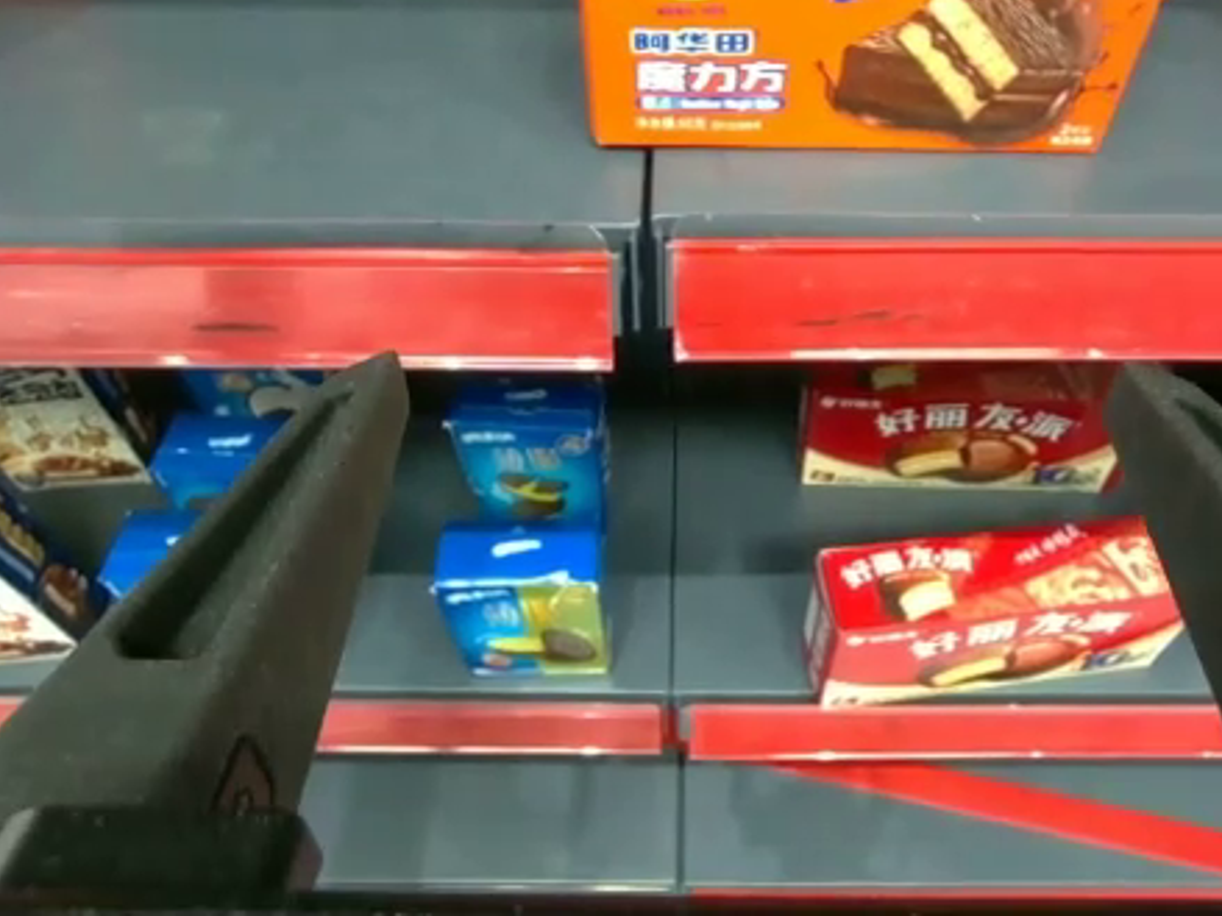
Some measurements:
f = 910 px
- Need the closer of the dark blue cracker box at pixel <519, 572> and the red shelf lip at pixel <469, 307> to the camera. Use a full sentence.
- Of the dark blue cracker box at pixel <519, 572> and the red shelf lip at pixel <469, 307>, nearest the camera position is the red shelf lip.
- Let's figure out how wide the dark blue cracker box at pixel <519, 572> is. Use a full sentence.
- The estimated width of the dark blue cracker box at pixel <519, 572> is 9.6 cm.
- Distance between the orange box at pixel <791, 29> and the red shelf lip at pixel <469, 307> please
Use a full sentence.
- The real-world distance between the orange box at pixel <791, 29> and the red shelf lip at pixel <469, 307> is approximately 13.3 cm.
- What's the depth of the orange box at pixel <791, 29> in this frame? Use a full sentence.
- The z-distance from the camera to the orange box at pixel <791, 29> is 27.6 cm.
